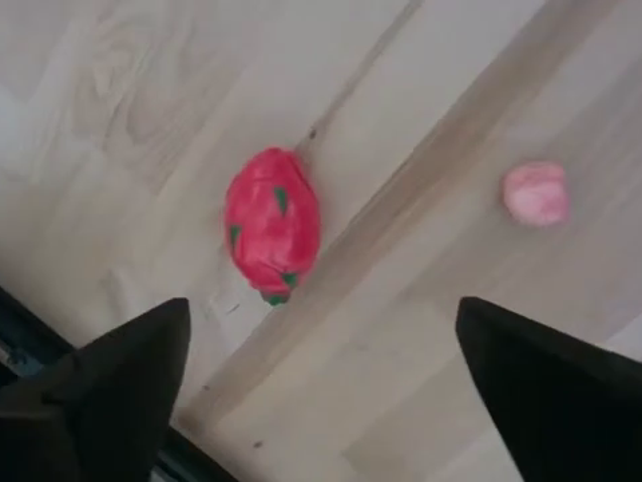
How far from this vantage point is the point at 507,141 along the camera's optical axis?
0.214m

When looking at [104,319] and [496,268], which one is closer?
[496,268]

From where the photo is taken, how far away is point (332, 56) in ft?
0.699

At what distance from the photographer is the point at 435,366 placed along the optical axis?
9.93 inches

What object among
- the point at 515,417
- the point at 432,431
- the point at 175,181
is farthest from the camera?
the point at 432,431

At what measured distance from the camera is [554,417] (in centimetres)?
7.7

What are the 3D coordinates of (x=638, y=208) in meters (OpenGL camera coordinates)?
(0.150, 0.015, -0.215)

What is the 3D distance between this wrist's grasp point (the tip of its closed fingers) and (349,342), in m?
0.152

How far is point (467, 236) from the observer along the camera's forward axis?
229mm

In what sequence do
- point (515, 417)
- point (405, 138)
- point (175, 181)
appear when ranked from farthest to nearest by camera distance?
point (175, 181)
point (405, 138)
point (515, 417)

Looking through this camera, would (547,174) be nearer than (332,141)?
Yes

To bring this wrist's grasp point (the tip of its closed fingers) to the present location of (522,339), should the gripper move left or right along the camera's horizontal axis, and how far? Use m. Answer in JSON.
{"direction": "right", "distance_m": 0.036}

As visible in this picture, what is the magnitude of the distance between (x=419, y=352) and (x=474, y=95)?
14.0cm

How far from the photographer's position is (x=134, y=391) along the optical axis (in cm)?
7.5

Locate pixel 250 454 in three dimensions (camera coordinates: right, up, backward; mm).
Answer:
(-48, -146, -290)

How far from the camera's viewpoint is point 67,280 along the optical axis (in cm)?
27.1

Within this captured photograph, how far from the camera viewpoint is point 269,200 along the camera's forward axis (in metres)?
0.195

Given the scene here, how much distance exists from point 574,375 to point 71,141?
0.266 meters

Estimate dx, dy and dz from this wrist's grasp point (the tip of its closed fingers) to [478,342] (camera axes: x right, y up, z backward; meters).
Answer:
(0.034, -0.003, 0.009)

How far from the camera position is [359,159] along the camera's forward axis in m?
0.225

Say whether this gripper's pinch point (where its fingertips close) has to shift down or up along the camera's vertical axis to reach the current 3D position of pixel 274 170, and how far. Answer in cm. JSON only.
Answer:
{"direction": "up", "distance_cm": 5.2}

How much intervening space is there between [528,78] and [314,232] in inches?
4.76

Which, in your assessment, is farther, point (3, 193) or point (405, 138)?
point (3, 193)

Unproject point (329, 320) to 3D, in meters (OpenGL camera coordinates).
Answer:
(0.005, -0.046, -0.253)

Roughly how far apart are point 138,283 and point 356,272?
0.136 m

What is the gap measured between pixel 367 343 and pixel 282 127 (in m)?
0.130

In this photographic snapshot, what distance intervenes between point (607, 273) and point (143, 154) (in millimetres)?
253
